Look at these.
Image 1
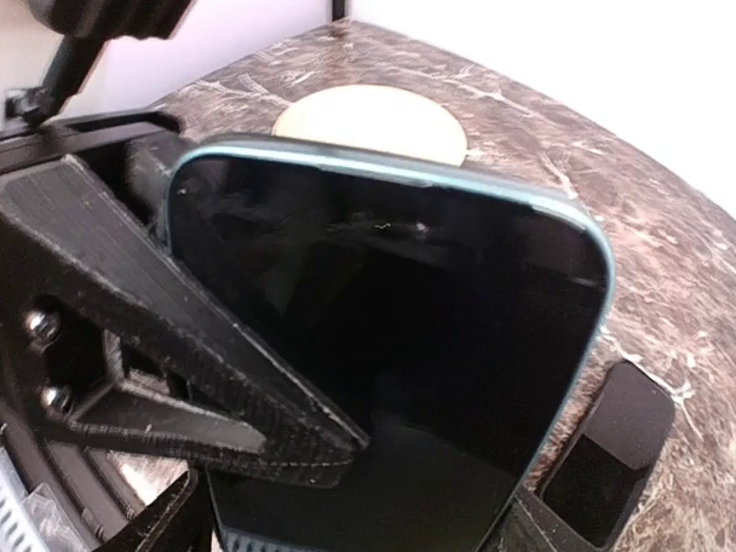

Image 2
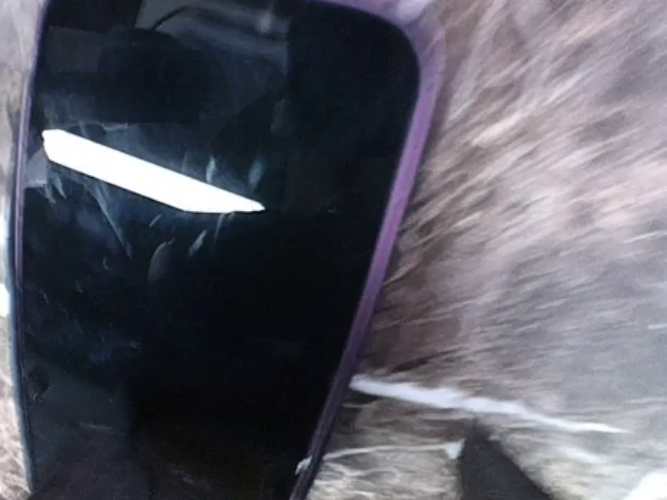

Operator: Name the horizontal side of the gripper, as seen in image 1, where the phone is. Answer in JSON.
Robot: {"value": "right"}
